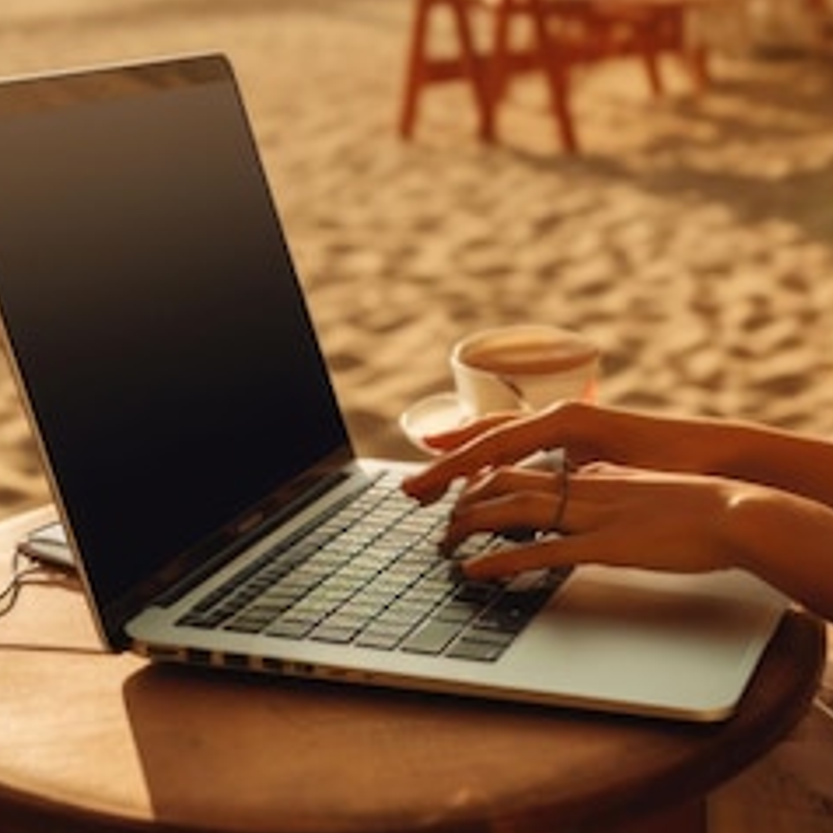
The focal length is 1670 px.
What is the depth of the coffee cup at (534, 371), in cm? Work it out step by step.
Endpoints: (452, 377), (601, 360)
Real span: about 14.3 cm
Span in pixels = sqrt((601 - 452)^2 + (377 - 360)^2) = 150 px
Distance = focal length * real span / span in pixels = 1670 * 14.3 / 150 = 159.2 cm
